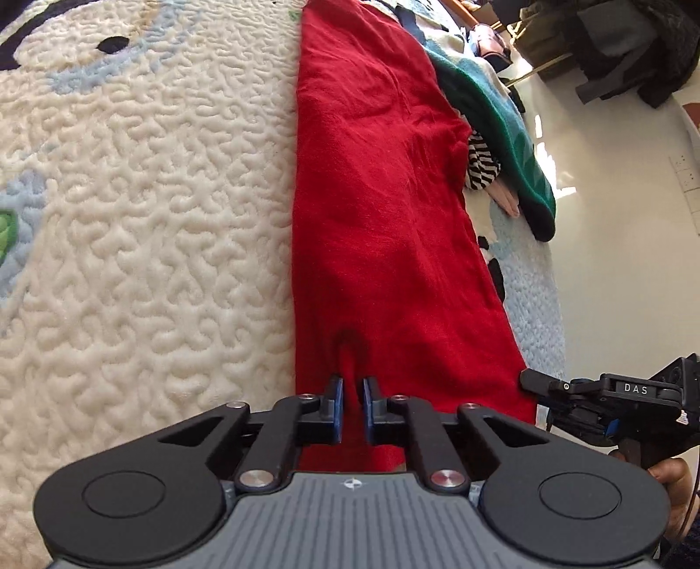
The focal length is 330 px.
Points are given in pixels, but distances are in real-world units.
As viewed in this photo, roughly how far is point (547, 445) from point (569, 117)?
1.648 metres

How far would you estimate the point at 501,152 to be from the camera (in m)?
0.390

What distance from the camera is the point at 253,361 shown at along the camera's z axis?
0.570 feet

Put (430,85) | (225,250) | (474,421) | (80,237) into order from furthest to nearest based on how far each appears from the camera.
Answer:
(430,85) → (225,250) → (80,237) → (474,421)

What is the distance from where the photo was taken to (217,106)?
0.189m

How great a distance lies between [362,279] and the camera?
0.582 ft

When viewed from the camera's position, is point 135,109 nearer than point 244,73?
Yes

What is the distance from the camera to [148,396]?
0.134m

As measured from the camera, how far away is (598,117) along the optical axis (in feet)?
3.107

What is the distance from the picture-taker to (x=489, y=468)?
67 mm

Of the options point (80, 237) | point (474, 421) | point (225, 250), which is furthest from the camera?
point (225, 250)

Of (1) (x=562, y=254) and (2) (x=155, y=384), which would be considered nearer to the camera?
(2) (x=155, y=384)

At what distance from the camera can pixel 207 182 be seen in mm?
176

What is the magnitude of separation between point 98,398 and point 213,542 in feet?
0.418

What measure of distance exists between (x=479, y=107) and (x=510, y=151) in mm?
78

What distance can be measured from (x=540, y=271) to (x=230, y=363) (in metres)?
0.520

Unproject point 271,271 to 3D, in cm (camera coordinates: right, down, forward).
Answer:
(-5.0, -2.0, 19.3)

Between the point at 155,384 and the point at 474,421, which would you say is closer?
the point at 474,421

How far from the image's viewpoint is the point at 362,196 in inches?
7.63

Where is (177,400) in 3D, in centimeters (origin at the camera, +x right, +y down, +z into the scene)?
(-9.1, 4.9, 14.3)

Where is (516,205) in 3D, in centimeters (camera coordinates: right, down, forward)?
(24.4, -14.9, 43.2)

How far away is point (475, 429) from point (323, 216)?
0.481 feet

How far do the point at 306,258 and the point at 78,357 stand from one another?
0.453 feet
